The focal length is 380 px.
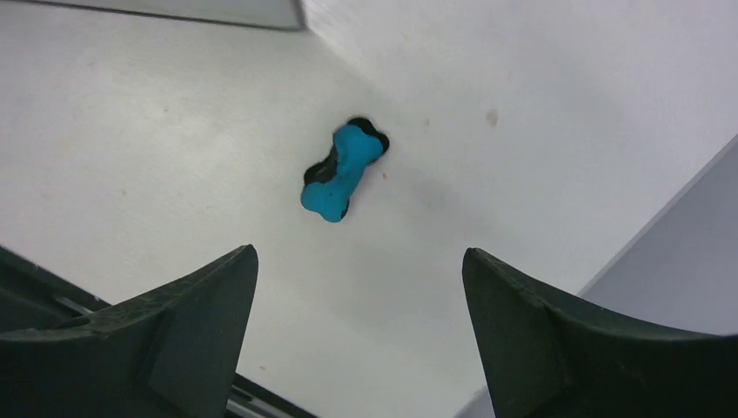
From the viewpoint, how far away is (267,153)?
0.957 feet

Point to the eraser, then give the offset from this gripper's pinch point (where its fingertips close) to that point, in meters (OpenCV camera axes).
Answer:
(342, 171), offset (-0.014, -0.045, 0.126)

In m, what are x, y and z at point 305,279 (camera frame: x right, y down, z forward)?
(-0.052, 0.062, 0.327)

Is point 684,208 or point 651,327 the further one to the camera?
point 684,208

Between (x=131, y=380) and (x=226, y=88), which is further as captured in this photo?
(x=226, y=88)

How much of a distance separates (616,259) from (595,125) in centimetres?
13.5

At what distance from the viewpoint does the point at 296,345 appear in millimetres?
345

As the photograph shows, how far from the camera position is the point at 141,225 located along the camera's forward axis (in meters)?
0.299

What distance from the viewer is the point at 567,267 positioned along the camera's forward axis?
34.9 cm

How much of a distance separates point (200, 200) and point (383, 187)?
0.146m

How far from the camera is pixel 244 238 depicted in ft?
1.018

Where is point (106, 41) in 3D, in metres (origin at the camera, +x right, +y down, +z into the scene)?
(-0.180, -0.116, 0.258)

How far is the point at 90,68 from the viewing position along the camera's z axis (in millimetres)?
262

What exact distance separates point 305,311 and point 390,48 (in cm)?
22.9

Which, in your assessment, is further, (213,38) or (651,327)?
(213,38)

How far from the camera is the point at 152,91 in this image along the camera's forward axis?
0.270m

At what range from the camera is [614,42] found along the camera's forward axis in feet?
0.955

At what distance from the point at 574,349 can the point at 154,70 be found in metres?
0.300
